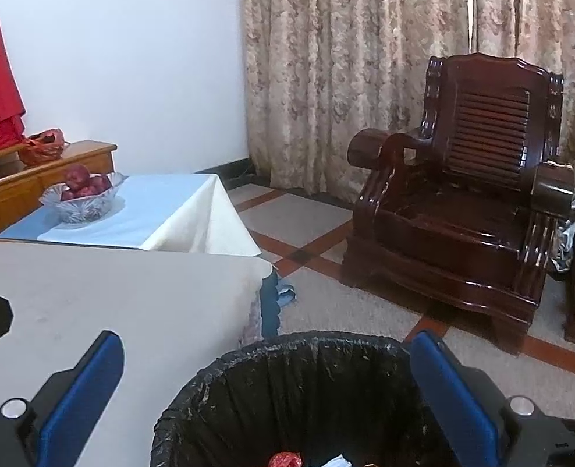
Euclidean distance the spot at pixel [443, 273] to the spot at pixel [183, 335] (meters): 0.956
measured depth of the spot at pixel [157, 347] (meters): 0.464
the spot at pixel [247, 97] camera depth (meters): 2.707
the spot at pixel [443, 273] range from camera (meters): 1.151
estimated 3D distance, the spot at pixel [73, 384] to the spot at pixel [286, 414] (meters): 0.421
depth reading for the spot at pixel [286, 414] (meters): 0.443
